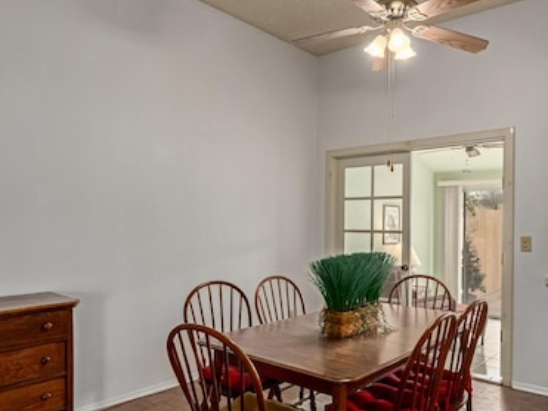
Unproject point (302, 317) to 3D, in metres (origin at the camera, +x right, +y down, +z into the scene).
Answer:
(0.17, 0.67, 2.76)

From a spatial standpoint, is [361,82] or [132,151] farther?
[361,82]

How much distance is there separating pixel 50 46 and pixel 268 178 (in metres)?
2.03

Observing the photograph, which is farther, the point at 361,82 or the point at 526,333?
the point at 361,82

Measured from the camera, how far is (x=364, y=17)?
3872 millimetres

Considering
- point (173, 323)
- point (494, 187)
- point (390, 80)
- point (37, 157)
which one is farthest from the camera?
point (494, 187)

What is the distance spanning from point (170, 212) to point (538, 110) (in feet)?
9.47

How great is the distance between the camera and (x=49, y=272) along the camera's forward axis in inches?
117

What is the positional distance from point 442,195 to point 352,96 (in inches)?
115

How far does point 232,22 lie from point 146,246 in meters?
2.04

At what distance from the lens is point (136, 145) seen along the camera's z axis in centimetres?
344

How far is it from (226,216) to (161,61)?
131 cm

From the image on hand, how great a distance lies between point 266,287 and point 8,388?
224 centimetres

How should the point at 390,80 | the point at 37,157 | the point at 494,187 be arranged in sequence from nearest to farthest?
the point at 37,157
the point at 390,80
the point at 494,187

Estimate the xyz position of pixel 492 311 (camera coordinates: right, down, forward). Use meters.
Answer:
(3.06, 1.48, 6.24)

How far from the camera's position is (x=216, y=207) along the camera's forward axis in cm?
394

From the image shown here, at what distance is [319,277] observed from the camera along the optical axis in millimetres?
2216

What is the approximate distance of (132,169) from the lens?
3.41m

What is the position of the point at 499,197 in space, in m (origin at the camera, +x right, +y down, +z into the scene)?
(3.25, -0.12, 6.46)

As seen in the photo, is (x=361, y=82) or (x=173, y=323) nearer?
(x=173, y=323)

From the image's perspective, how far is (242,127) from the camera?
4187 mm

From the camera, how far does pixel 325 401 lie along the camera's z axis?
3451 mm

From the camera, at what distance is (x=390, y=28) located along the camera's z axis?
2.40 m
